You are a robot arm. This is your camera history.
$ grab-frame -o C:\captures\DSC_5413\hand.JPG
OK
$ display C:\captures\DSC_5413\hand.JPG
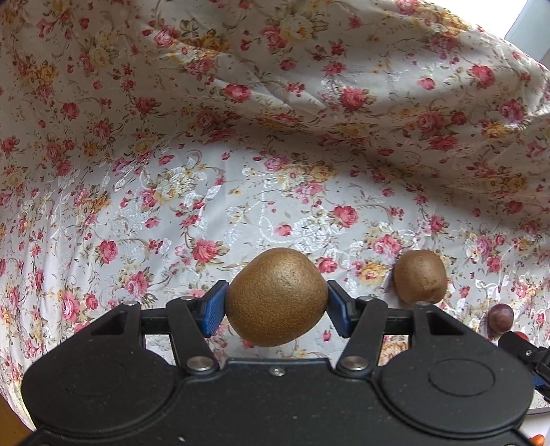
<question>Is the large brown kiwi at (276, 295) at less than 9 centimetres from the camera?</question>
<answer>nope</answer>
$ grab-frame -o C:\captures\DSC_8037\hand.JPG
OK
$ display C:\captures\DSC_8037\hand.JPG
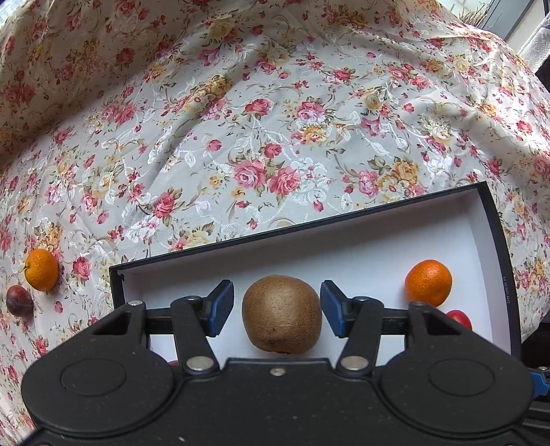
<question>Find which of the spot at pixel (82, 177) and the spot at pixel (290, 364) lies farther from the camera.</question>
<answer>the spot at pixel (82, 177)</answer>
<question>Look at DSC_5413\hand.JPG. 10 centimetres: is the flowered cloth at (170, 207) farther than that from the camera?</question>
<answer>yep</answer>
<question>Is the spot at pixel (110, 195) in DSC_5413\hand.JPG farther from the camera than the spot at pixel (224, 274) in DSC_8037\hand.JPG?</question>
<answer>yep</answer>
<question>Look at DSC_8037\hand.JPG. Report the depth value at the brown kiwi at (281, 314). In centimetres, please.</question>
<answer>15.3 centimetres</answer>
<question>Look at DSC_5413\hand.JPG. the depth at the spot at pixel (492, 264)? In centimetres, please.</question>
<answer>23.9 centimetres</answer>
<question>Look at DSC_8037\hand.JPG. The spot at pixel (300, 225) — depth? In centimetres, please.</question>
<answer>17.2 centimetres</answer>
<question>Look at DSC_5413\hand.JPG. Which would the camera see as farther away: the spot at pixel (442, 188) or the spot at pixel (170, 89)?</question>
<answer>the spot at pixel (442, 188)</answer>
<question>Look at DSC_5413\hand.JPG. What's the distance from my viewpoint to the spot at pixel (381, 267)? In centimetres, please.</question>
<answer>23.2 centimetres</answer>
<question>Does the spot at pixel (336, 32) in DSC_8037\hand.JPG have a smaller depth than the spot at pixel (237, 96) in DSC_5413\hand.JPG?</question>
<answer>nope</answer>
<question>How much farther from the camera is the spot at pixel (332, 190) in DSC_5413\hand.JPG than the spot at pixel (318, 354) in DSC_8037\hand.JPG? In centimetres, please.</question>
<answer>7.8 centimetres</answer>
